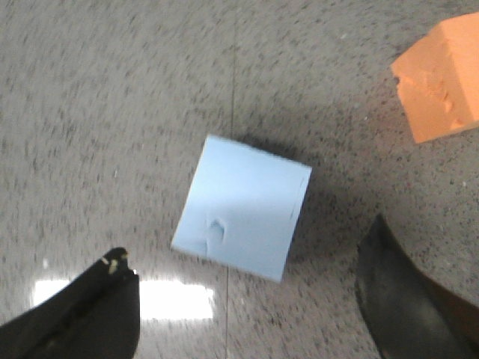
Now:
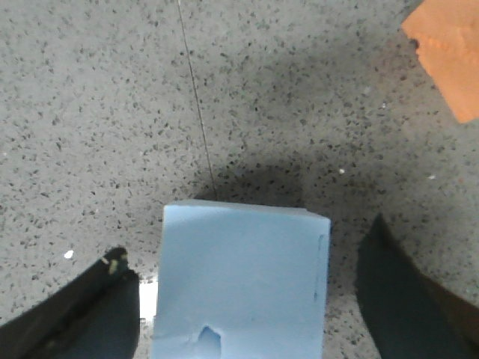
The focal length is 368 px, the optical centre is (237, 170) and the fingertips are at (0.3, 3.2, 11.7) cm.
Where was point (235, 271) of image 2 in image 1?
[243, 188]
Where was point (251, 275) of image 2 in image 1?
[253, 193]
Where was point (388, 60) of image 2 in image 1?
[376, 88]
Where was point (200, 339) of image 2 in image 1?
[210, 228]
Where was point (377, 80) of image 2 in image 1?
[365, 100]
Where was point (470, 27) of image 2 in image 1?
[432, 72]
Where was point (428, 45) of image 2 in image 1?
[405, 82]
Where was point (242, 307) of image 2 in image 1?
[242, 213]
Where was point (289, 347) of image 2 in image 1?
[267, 244]
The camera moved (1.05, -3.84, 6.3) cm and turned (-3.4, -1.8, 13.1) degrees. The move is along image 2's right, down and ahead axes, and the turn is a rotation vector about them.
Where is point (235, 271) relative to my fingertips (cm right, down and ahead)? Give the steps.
Same point in image 1: (243, 188)
Lens distortion: small
Corrected for the turn = (243, 188) rotated by (3.4, 1.8, -13.1) degrees = (256, 163)
Shift in y = 163 - 271 = -108 px
Pixels from centre = 163 - 170 = -7 px
Depth = (focal length × move down - pixels from centre × move ahead) / shift = (368 × (-3.84) - (-7) × 6.3) / (-108) = (-1413.12 - (-44.1)) / (-108) = -1369.02 / (-108) = 12.7 cm
Right of the camera = (x - centre x) × depth / focal length = (235 - 237) × 12.7 / 368 = -0.1 cm
Down from the camera = (y - centre y) × depth / focal length = (271 - 170) × 12.7 / 368 = 3.5 cm
From the fingertips = (right, down, depth) - fingertips = (-0.1, 3.5, 12.7) - (0.3, 3.2, 11.7) = (-0.4, 0.3, 1.0) cm
Would closing now pinch that exact spot? maybe
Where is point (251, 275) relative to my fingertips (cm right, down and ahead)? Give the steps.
Same point in image 1: (253, 193)
Lens distortion: small
Corrected for the turn = (253, 193) rotated by (3.4, 1.8, -13.1) degrees = (267, 166)
Shift in y = 166 - 275 = -109 px
Pixels from centre = 166 - 170 = -4 px
Depth = (focal length × move down - pixels from centre × move ahead) / shift = (368 × (-3.84) - (-4) × 6.3) / (-109) = (-1413.12 - (-25.2)) / (-109) = -1387.92 / (-109) = 12.7 cm
Right of the camera = (x - centre x) × depth / focal length = (251 - 237) × 12.7 / 368 = 0.5 cm
Down from the camera = (y - centre y) × depth / focal length = (275 - 170) × 12.7 / 368 = 3.6 cm
From the fingertips = (right, down, depth) - fingertips = (0.5, 3.6, 12.7) - (0.3, 3.2, 11.7) = (0.2, 0.4, 1.0) cm
Would closing now pinch that exact spot? maybe
